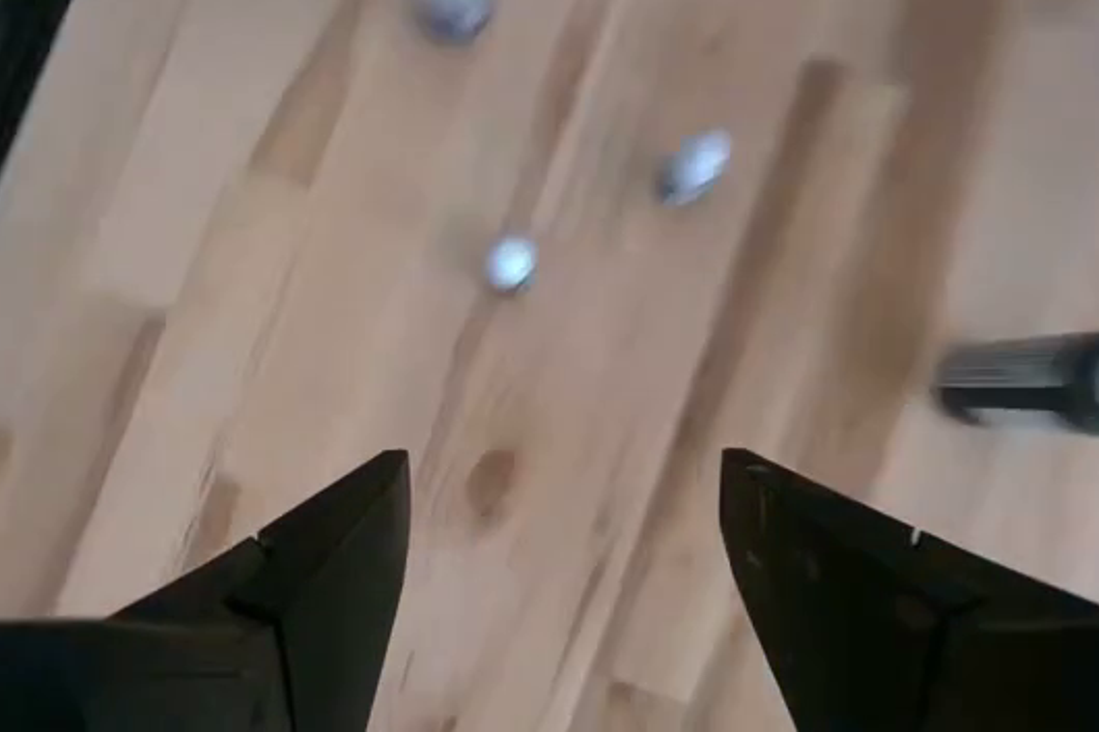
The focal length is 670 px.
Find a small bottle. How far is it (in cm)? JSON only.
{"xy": [1075, 380], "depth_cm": 20.8}
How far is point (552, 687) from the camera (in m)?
0.276
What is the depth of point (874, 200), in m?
0.286
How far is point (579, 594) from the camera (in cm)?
27.9
